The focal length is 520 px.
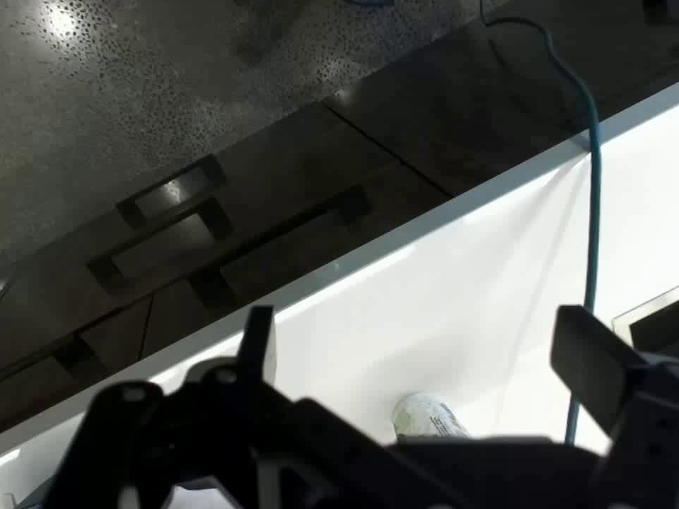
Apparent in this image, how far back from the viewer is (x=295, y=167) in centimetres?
79.5

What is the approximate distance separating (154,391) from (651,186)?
1.703ft

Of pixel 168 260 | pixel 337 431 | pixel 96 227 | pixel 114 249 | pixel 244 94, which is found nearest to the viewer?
pixel 337 431

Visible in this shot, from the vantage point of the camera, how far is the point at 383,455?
0.271 ft

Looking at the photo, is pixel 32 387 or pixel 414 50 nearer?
pixel 32 387

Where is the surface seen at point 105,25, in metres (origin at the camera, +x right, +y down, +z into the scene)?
(-0.502, -0.490, 1.093)

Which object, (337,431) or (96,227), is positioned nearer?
(337,431)

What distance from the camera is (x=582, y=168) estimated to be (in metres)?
0.47

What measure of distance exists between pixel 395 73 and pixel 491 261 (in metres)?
0.70

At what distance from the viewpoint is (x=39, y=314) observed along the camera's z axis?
0.69m

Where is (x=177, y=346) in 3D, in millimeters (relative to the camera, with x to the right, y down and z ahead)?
(-156, 88, 490)

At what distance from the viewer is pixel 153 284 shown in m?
0.65

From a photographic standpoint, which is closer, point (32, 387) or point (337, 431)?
point (337, 431)

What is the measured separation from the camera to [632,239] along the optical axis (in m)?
0.52

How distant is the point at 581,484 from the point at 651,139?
0.48 meters

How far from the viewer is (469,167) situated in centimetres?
56.0

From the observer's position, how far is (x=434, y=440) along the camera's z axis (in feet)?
0.33

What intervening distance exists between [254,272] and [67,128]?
84.9 cm

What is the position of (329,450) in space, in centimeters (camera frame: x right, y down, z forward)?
(-0.2, 3.2, 8.5)

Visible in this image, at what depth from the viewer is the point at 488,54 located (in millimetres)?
898

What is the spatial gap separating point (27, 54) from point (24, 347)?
77.4 centimetres

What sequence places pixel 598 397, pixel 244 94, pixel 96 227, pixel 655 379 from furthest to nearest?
pixel 244 94
pixel 96 227
pixel 598 397
pixel 655 379

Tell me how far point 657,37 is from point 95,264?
80.2cm
